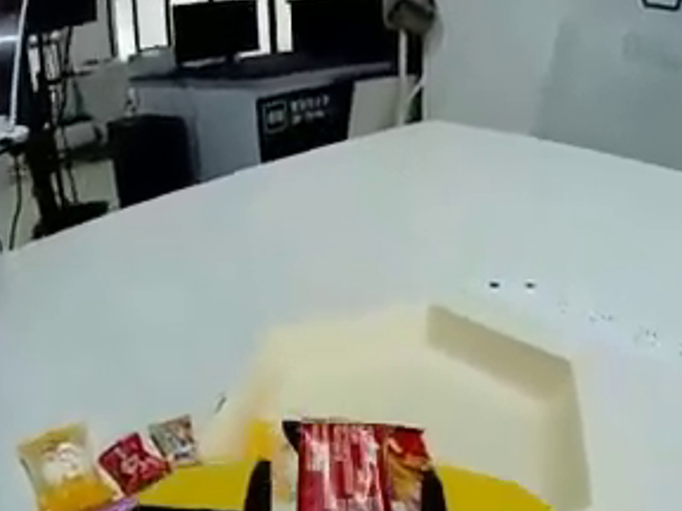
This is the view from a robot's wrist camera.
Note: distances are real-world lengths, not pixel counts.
The distance separating point (x=117, y=72) and point (x=344, y=507) is roughly 5.08 metres.
Given point (x=515, y=48) and point (x=626, y=471), the farther one from the lens is point (x=515, y=48).
The camera sees point (x=344, y=507) at a depth of 0.10 metres.
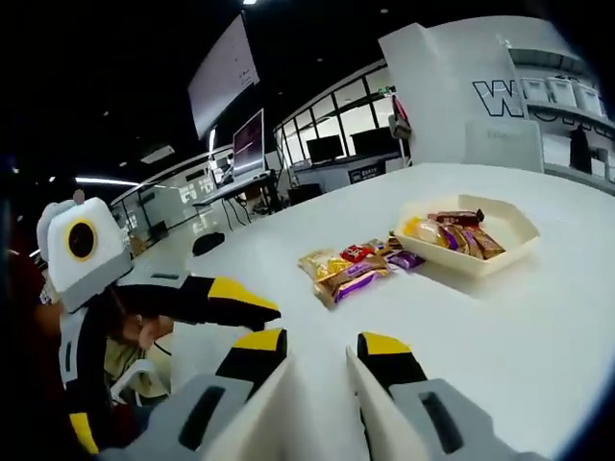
The distance separating point (x=447, y=210) and point (x=459, y=260) is roughly 0.18 metres.
Given point (x=371, y=183) and point (x=332, y=176), the farther one from the lens is point (x=332, y=176).
The camera sees point (x=447, y=210) at a depth of 0.30 metres.
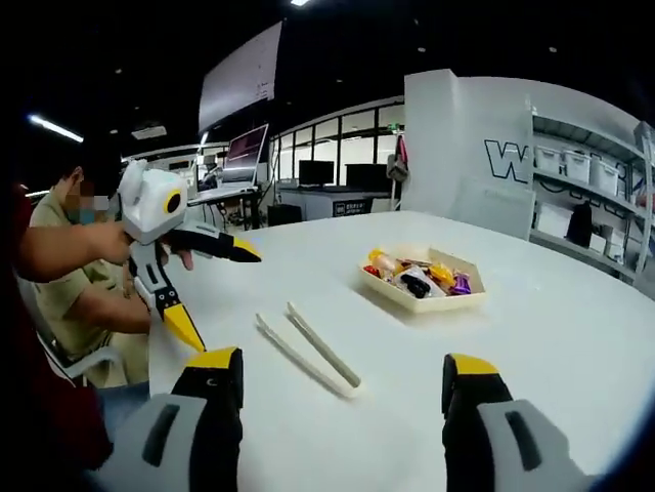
The distance separating point (x=449, y=205) and point (x=340, y=220) is roughly 2.06 metres.
Given point (x=491, y=332) and point (x=321, y=138), the farther one from the lens is point (x=321, y=138).
The camera sees point (x=506, y=188) at a depth of 1.85 metres.
